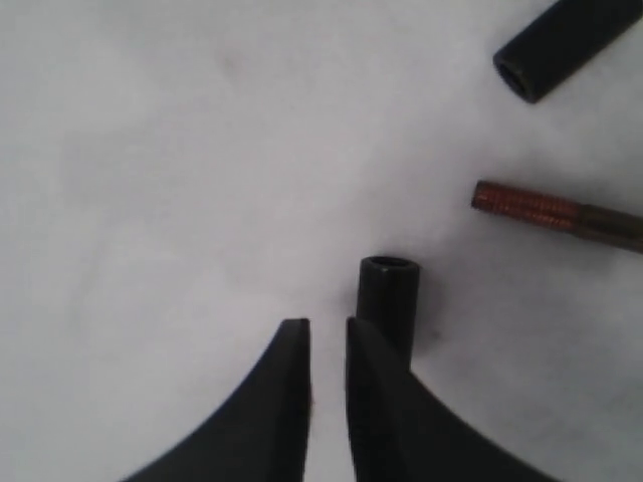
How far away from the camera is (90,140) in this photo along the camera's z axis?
167 millimetres

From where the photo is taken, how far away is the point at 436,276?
15.3 centimetres

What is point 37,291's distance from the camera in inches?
6.98

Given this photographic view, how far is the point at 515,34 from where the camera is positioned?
0.14 meters

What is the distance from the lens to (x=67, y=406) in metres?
0.18

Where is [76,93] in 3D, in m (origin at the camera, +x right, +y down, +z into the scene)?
(-0.081, -0.042, 0.166)

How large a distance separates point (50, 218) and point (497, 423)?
162mm

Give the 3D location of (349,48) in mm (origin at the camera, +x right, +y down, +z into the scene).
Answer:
(8, -51, 150)

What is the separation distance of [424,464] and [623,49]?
5.05 inches

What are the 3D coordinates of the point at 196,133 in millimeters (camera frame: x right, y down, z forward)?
(-41, -28, 161)

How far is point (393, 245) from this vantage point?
0.506ft

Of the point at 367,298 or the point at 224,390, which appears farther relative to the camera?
the point at 224,390

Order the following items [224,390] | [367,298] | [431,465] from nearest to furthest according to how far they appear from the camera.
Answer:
[431,465]
[367,298]
[224,390]

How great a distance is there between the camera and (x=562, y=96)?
14.1cm

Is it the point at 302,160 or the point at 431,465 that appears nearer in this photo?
the point at 431,465

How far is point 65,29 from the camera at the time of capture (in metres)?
0.16

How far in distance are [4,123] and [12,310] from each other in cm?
6.7

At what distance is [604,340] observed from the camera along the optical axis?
0.15 meters

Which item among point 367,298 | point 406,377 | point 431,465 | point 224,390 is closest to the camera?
point 431,465

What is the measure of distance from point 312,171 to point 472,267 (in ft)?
0.19

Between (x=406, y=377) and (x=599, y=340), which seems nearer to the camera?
(x=406, y=377)

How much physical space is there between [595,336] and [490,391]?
3.4 centimetres

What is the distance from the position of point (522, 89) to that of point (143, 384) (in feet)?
0.51
